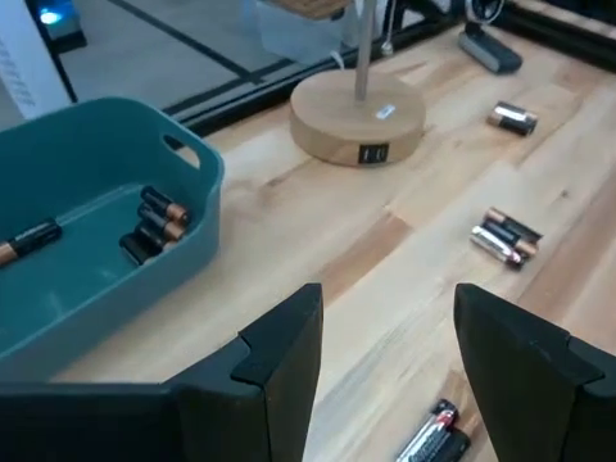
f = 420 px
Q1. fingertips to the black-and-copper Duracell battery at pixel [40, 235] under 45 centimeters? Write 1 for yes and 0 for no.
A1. 1

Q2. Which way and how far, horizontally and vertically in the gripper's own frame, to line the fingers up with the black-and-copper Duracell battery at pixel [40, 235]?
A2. left by 23.6 centimeters / down by 4.8 centimeters

